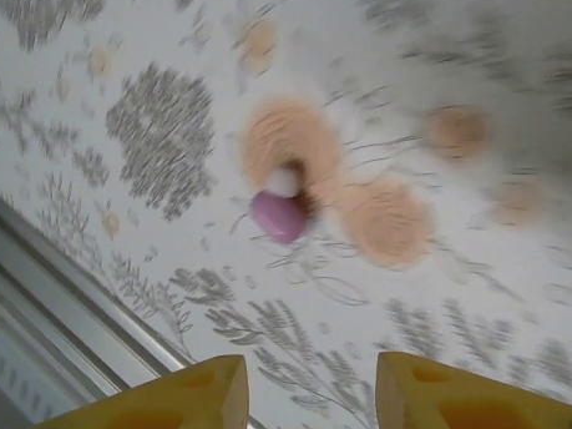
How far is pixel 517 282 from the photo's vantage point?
0.15m

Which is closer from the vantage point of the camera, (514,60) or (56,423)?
(56,423)

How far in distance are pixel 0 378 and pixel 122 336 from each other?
0.425ft

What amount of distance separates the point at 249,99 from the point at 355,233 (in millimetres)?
61

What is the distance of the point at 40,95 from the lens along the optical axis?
0.752 ft

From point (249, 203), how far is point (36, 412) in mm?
224

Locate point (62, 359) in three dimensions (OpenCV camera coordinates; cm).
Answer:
(-12.4, 8.1, 27.9)

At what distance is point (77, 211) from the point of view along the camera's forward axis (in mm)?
239

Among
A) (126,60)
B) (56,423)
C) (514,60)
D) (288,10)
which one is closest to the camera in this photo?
(56,423)

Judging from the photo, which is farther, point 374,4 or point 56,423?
point 374,4

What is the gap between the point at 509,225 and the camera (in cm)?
14.2

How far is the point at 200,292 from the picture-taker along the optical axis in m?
0.21

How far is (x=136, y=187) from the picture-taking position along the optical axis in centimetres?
21.5

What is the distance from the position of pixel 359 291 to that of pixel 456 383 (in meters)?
0.10

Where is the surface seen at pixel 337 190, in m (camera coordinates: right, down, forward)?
(0.018, -0.008, 0.167)

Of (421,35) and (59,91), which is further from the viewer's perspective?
(59,91)

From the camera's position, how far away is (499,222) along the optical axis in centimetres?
14.4

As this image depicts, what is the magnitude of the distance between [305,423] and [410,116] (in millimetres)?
132

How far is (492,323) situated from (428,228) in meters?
0.04

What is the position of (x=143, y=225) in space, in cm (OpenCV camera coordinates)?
(-6.3, 0.4, 21.8)

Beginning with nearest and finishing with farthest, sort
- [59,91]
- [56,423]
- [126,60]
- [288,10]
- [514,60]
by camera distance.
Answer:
[56,423]
[514,60]
[288,10]
[126,60]
[59,91]

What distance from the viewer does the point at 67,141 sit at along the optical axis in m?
0.23

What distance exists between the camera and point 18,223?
267 mm
